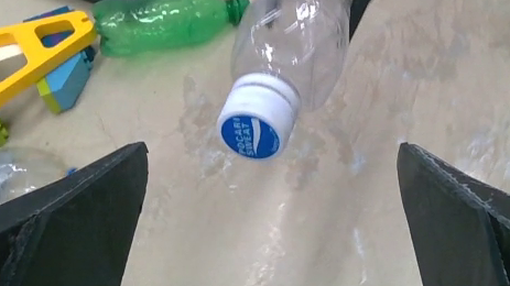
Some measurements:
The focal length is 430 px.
(1) If the two objects were slid sideways until they lined up along the camera's line of sight, which would block the other from view, the white cap near (259, 114) or the green bottle near (178, 17)?
Solution: the white cap
(2) Would it be correct to say the white cap near (259, 114) sits farther from the lens than the green bottle near (178, 17)?
Solution: no
(3) Does a tool sliding straight from the green bottle near (178, 17) to the white cap near (259, 114) move toward the image's right edge?
Solution: yes
